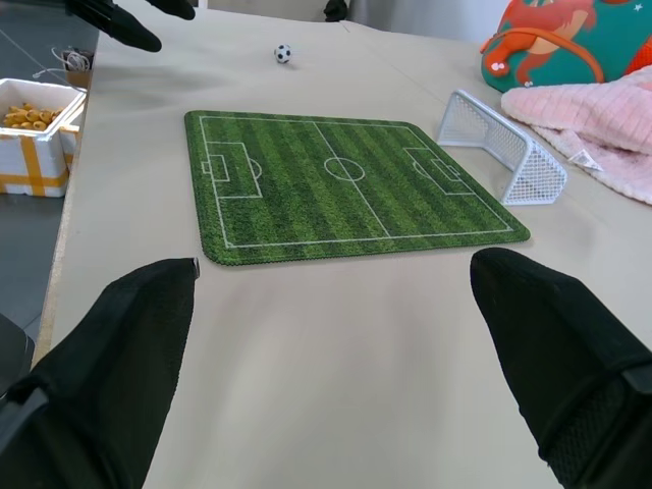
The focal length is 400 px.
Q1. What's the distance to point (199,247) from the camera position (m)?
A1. 0.219 metres

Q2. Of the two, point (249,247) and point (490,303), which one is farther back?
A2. Point (249,247)

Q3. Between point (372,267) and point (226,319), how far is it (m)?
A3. 0.089 metres

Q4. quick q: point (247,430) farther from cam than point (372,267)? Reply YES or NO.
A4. NO

